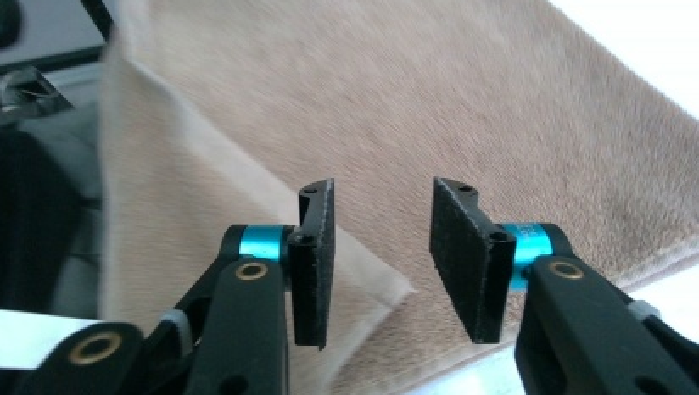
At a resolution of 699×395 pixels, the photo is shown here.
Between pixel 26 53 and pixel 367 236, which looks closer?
pixel 367 236

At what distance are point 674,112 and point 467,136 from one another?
13.8 cm

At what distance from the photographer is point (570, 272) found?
7.0 centimetres

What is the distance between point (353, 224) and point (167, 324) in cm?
14.4

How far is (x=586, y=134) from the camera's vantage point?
0.230 metres

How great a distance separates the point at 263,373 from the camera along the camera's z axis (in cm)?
4.7

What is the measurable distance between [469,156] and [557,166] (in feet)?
0.169

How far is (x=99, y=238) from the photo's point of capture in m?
0.287

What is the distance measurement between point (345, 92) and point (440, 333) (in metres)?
0.166

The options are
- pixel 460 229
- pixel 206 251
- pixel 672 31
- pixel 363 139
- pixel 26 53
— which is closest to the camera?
pixel 460 229

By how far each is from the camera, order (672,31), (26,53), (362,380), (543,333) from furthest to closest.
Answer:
(26,53), (672,31), (362,380), (543,333)

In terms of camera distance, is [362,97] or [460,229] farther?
[362,97]

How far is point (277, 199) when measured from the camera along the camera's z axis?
20.9 cm

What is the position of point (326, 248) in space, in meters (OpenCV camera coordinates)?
(-0.005, 0.012, 0.086)

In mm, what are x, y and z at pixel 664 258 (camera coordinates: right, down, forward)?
(161, 31, 189)

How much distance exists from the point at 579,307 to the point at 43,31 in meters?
1.664

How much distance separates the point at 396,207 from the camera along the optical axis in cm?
20.6

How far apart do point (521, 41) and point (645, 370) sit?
0.286m

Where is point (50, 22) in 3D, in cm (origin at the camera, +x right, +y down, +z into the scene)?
(-99.3, -58.0, 120.1)

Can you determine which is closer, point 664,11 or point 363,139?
point 363,139

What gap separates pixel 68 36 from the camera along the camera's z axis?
1243 mm

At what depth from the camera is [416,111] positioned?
241mm

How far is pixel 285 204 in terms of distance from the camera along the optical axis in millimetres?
207
